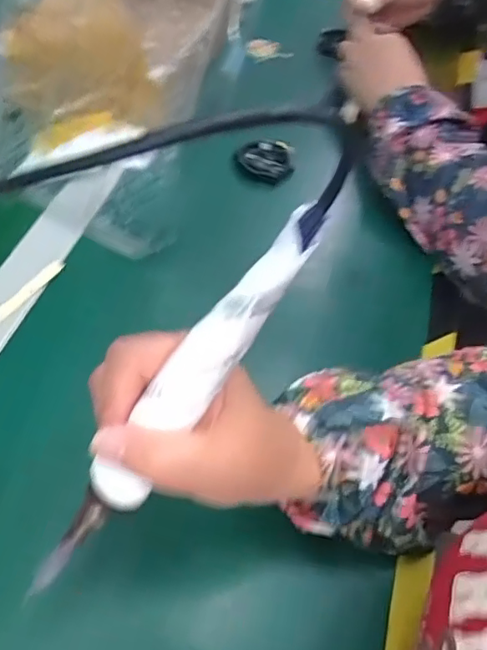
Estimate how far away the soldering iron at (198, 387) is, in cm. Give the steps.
Opposite edges: (351, 133), (37, 594)
Physical size parallel to the image plane ≈ 21.8 cm
Apparent size = √((351 - 37)² + (594 - 133)²) = 558 px
Focal length ≈ 570 px
Depth = focal length · physical size / apparent size = 570 · 21.8 / 558 = 22.3 cm
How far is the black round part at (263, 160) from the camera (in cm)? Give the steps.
Opposite edges: (233, 163), (292, 163)
Physical size parallel to the image plane ≈ 5.6 cm
Apparent size = 292 - 233 = 59 px
Depth = focal length · physical size / apparent size = 570 · 5.6 / 59 = 54.1 cm
